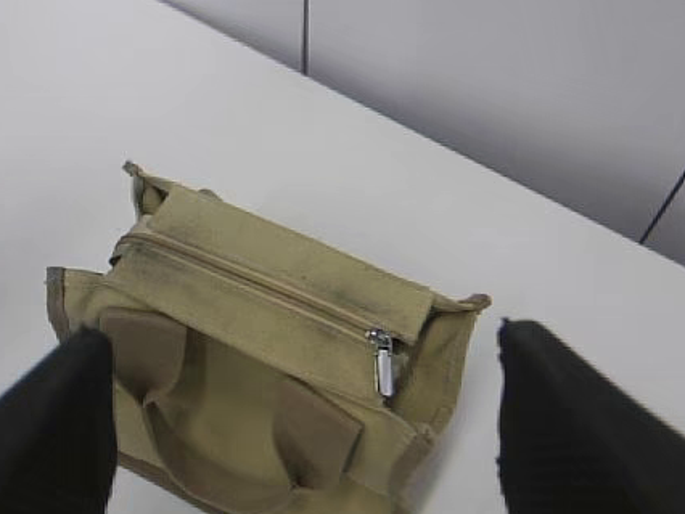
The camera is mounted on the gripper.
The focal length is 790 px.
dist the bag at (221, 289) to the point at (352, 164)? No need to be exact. 32 centimeters
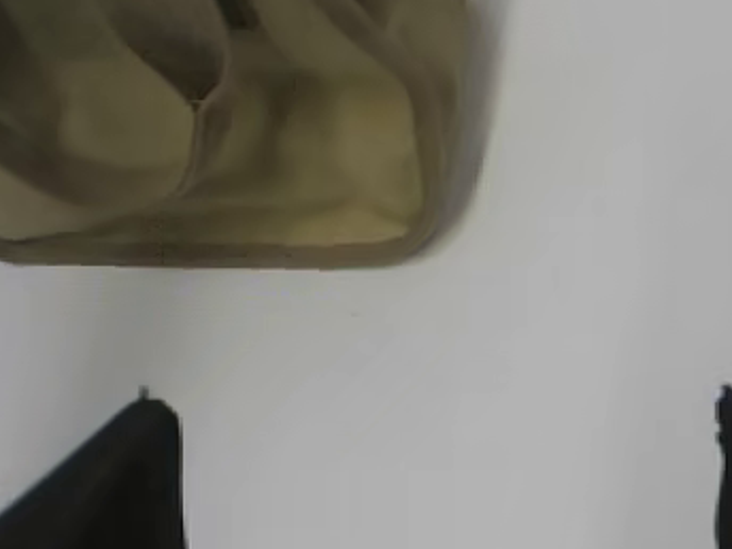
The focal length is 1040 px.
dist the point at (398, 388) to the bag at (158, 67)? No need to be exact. 16 centimeters
